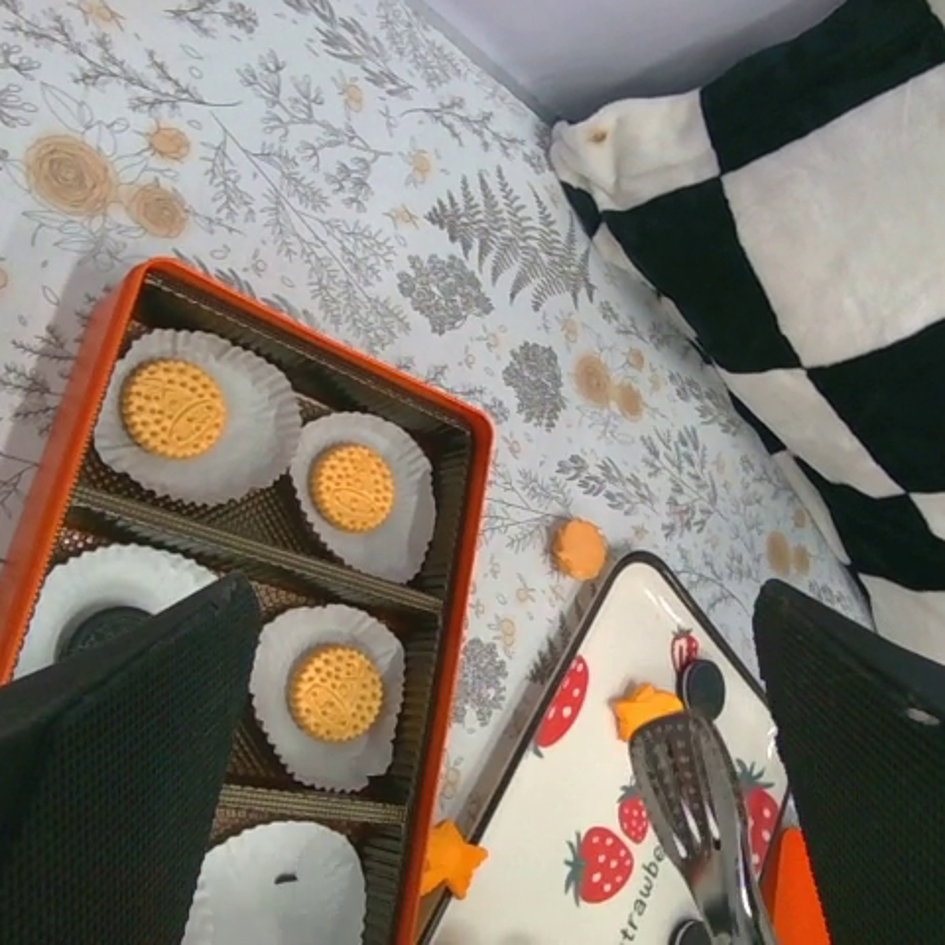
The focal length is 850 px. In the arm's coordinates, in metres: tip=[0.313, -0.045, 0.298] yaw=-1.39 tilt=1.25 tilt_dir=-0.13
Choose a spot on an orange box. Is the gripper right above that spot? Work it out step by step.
Orange box: at (89, 510)
Where the gripper would land: (52, 653)
Error right in the picture ≈ -0.004 m
Error up in the picture ≈ 0.055 m
Picture right, in the arm's axes = (cos(yaw), sin(yaw)) = (cos(-1.39), sin(-1.39)) = (0.180, -0.984)
Picture up, in the arm's axes = (-sin(yaw), cos(yaw)) = (0.984, 0.180)
Move = error right · picture right + error up · picture up = -0.004 · (0.180, -0.984) + 0.055 · (0.984, 0.180) = (0.053, 0.014) m
New position = tip + move = (0.313, -0.045) + (0.053, 0.014) = (0.366, -0.031) m
Distance to move = √(0.053² + 0.014²) = 0.055 m
Lined up (within 0.02 m)? 0.055 ≥ 0.02, so no
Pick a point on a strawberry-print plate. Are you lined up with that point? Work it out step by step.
Strawberry-print plate: at (575, 877)
Where the gripper would land: (52, 653)
Error right in the picture ≈ 0.317 m
Error up in the picture ≈ -0.126 m
Picture right, in the arm's axes = (cos(yaw), sin(yaw)) = (cos(-1.39), sin(-1.39)) = (0.180, -0.984)
Picture up, in the arm's axes = (-sin(yaw), cos(yaw)) = (0.984, 0.180)
Move = error right · picture right + error up · picture up = 0.317 · (0.180, -0.984) + (-0.126) · (0.984, 0.180) = (-0.067, -0.335) m
New position = tip + move = (0.313, -0.045) + (-0.067, -0.335) = (0.246, -0.380) m
Distance to move = √((-0.067)² + (-0.335)²) = 0.342 m
Lined up (within 0.02 m)? 0.342 ≥ 0.02, so no
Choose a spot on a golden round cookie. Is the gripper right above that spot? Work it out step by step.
Golden round cookie: at (333, 678)
Where the gripper would land: (52, 653)
Error right in the picture ≈ 0.127 m
Error up in the picture ≈ -0.007 m
Picture right, in the arm's axes = (cos(yaw), sin(yaw)) = (cos(-1.39), sin(-1.39)) = (0.180, -0.984)
Picture up, in the arm's axes = (-sin(yaw), cos(yaw)) = (0.984, 0.180)
Move = error right · picture right + error up · picture up = 0.127 · (0.180, -0.984) + (-0.007) · (0.984, 0.180) = (0.016, -0.126) m
New position = tip + move = (0.313, -0.045) + (0.016, -0.126) = (0.329, -0.171) m
Distance to move = √(0.016² + (-0.126)²) = 0.127 m
Lined up (within 0.02 m)? 0.127 ≥ 0.02, so no
